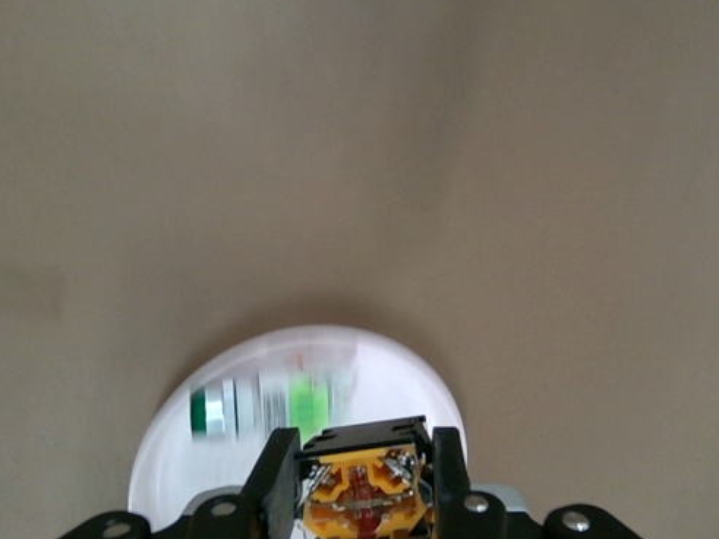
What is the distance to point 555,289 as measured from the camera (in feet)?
1.134

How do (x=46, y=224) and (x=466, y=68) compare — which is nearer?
(x=46, y=224)

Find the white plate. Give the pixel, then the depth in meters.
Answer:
(179, 424), 0.301 meters

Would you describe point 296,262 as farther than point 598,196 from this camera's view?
No

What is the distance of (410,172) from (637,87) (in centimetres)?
15.4

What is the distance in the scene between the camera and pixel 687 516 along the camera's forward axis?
1.348 ft

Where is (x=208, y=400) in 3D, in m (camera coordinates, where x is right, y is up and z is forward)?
(-0.075, -0.065, 0.292)

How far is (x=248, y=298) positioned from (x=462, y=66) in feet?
0.560

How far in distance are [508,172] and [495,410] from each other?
0.148 m

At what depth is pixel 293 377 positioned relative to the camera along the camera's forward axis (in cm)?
30.0

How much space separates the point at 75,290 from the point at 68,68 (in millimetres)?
105

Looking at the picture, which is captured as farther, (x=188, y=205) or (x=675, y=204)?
(x=675, y=204)

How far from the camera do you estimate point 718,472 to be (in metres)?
0.409

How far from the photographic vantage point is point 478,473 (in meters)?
0.361

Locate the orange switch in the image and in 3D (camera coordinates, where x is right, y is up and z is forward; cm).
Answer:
(362, 492), at (0.1, -5.8, 15.0)

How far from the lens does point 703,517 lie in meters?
0.415

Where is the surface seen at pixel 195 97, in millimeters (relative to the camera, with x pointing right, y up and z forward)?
(-80, 84, 279)

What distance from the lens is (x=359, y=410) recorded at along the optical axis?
328 mm

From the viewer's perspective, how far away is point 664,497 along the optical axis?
0.402 meters
